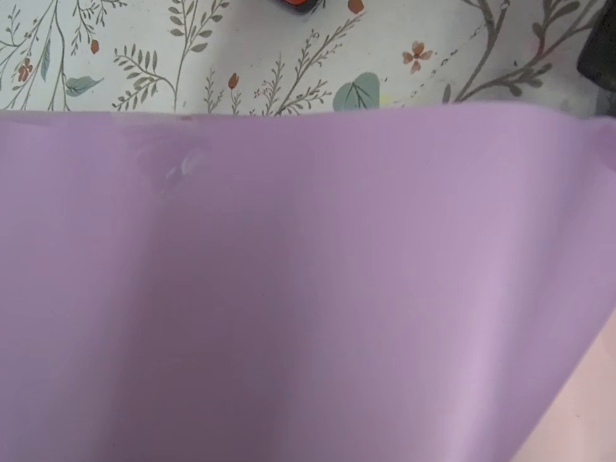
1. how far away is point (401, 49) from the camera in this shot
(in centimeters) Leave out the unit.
16.7
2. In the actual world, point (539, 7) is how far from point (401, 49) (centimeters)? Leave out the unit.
4.5
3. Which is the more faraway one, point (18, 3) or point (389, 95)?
point (18, 3)
